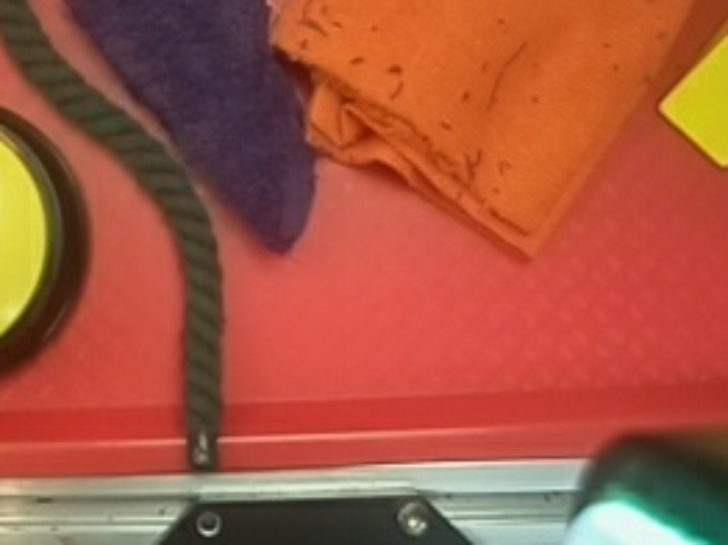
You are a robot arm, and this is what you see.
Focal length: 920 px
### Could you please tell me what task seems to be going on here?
The gripper camera seems to be looking over cloths and other items on a red surface, perhaps to pick one up or sort them.

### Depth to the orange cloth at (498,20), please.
Around 0.279 metres.

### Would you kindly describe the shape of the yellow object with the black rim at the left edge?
It appears to be round, though only part of it is in view.

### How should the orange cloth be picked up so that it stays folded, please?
Grip all its layers together gently.

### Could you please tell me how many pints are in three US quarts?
There are six US pints in three US quarts.

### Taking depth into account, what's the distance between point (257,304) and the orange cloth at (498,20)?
Around 0.112 metres.

